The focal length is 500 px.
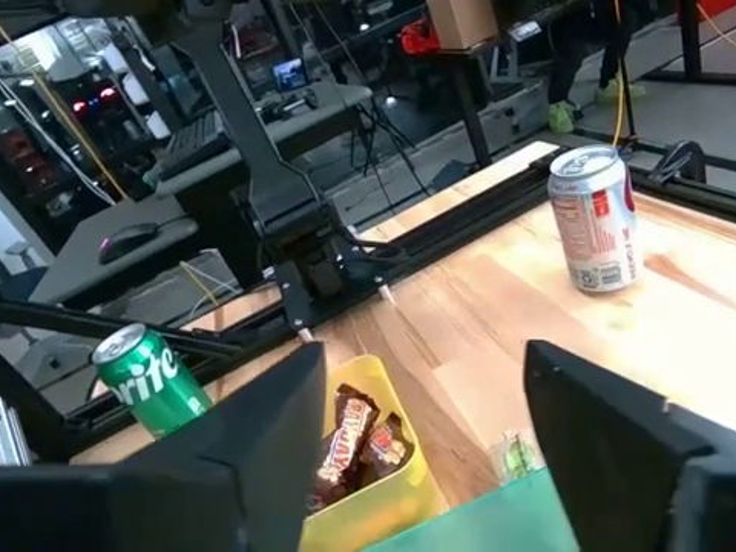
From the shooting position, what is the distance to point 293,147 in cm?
95.8

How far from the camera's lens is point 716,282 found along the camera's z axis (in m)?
0.405

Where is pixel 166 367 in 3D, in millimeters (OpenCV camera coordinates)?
(-195, 88, 486)

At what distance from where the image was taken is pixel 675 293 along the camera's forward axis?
0.414 m

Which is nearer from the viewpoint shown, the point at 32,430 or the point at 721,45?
the point at 32,430

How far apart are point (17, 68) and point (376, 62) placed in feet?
7.133

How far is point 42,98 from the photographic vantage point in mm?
3040

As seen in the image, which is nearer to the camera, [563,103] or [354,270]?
[354,270]

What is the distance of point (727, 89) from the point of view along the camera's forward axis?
98.93 inches

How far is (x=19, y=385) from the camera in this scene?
543 millimetres

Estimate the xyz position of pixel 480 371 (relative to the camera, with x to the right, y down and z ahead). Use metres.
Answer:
(0.099, 0.084, 0.433)

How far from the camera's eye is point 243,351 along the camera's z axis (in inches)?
23.10

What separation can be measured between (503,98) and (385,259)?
3247 millimetres

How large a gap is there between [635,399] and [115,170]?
11.812 feet

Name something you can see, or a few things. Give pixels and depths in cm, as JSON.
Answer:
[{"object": "yellow tray", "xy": [414, 460], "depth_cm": 31.0}]

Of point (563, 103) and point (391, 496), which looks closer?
point (391, 496)

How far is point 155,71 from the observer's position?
81.11 inches

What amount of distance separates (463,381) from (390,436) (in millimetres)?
106
